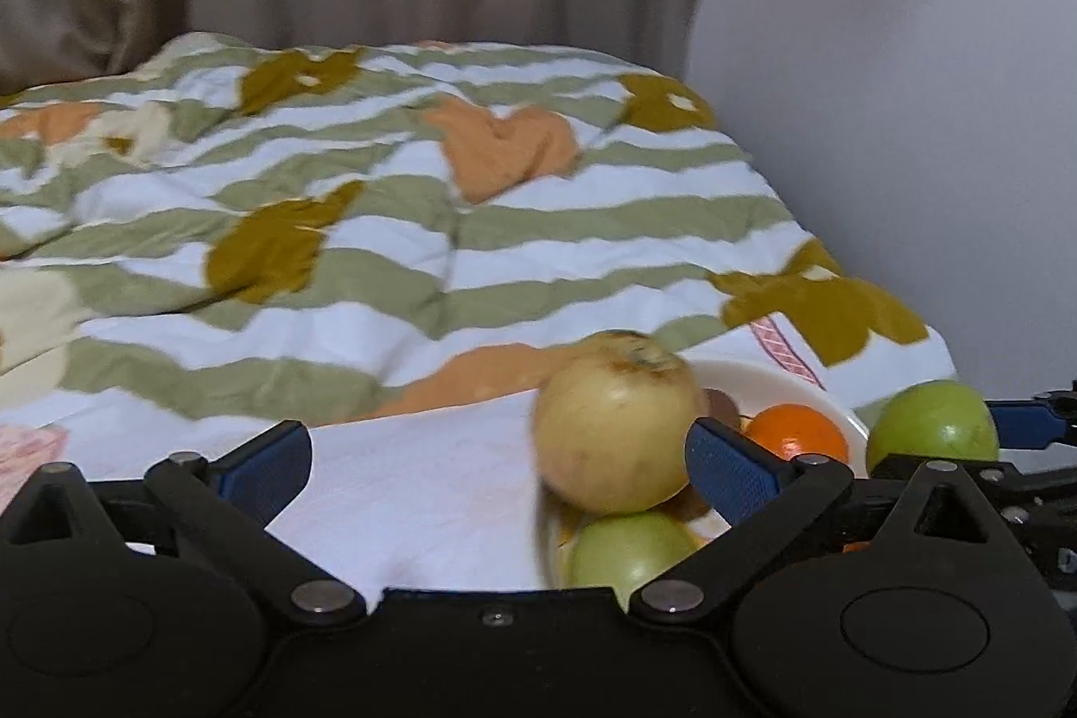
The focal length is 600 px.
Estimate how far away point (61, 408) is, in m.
0.46
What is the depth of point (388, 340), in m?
0.53
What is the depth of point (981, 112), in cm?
54.2
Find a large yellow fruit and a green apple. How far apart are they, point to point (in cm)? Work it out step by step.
Large yellow fruit: at (614, 416), depth: about 19.9 cm
Green apple: at (932, 419), depth: about 15.6 cm
Offset across the image: about 10.5 cm
Depth offset = 19.9 - 15.6 = 4.3 cm
Straight-line distance = sqrt(offset across the image^2 + depth offset^2) = sqrt(10.5^2 + 4.3^2) = 11.3 cm
